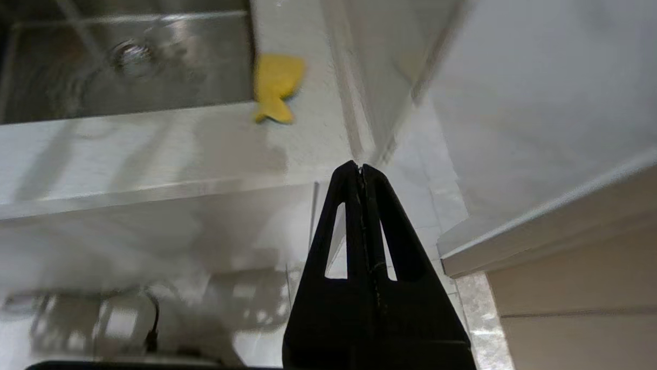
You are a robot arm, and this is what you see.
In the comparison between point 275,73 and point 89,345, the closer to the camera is point 275,73.
